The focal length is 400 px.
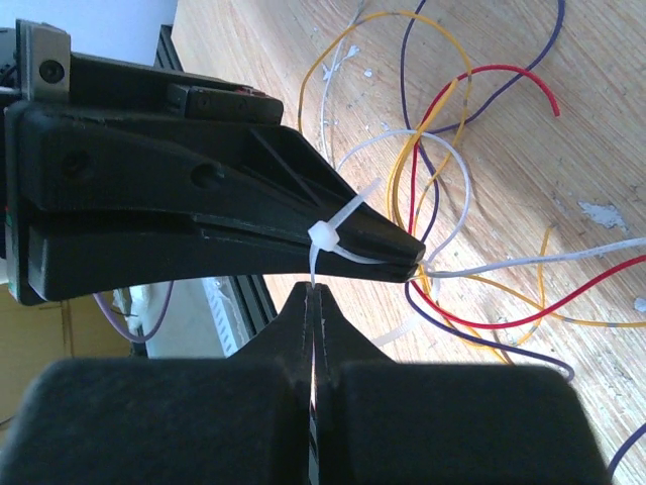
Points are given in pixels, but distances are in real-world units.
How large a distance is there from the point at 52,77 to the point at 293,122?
0.756ft

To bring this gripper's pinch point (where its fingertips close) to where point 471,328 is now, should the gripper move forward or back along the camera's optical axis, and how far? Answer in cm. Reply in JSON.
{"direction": "forward", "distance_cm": 4.9}

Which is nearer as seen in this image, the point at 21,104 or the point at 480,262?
the point at 21,104

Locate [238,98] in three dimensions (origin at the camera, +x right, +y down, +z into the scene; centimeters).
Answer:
(-3.2, -5.5, 14.7)

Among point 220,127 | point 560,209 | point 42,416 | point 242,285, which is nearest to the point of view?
point 42,416

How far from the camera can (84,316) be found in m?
2.89

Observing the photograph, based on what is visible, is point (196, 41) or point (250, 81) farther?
point (196, 41)

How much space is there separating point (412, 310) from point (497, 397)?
202 mm

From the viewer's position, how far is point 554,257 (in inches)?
6.18

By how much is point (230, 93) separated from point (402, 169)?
0.12 m

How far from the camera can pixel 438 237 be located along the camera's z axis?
0.21 meters

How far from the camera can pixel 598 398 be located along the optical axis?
15.4cm

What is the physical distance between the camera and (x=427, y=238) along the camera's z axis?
21.8cm

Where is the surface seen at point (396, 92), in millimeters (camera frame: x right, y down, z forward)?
(41, -89, 231)

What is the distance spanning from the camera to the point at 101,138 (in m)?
0.10

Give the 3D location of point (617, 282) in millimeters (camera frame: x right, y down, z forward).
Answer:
(109, 14, 147)

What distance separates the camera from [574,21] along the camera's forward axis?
0.506ft

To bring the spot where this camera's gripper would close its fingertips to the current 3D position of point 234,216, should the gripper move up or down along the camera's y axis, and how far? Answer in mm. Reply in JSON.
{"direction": "up", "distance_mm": 27}

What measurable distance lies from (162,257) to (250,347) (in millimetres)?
56

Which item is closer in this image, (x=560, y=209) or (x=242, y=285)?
(x=560, y=209)

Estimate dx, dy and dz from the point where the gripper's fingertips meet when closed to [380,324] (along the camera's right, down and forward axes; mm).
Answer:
(40, 33, 103)

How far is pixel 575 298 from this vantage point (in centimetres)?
15.9

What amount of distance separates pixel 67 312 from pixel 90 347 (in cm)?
32.5

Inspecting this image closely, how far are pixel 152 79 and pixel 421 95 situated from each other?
0.14m

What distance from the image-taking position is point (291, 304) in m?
0.12

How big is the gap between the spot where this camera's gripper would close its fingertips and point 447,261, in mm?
92

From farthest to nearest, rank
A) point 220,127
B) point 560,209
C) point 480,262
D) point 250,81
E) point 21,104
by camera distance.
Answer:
1. point 250,81
2. point 480,262
3. point 560,209
4. point 220,127
5. point 21,104
